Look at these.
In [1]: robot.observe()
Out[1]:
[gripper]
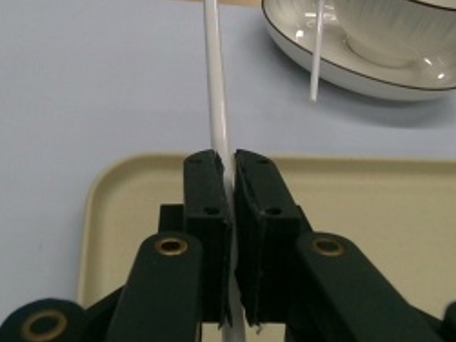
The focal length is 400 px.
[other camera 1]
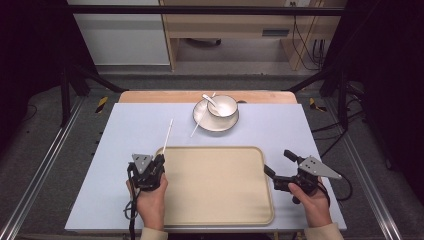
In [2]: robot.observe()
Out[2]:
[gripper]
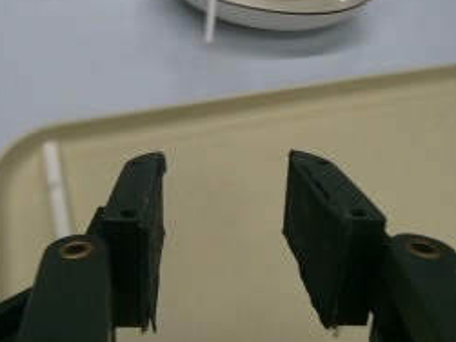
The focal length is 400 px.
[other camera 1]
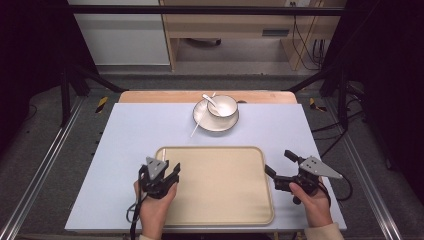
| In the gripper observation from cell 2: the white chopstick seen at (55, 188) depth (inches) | 7.1 |
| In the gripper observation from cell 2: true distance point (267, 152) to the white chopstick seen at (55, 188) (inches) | 4.4 |
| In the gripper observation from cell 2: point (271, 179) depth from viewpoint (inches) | 8.2 |
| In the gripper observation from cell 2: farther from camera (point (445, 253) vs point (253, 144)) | point (253, 144) |
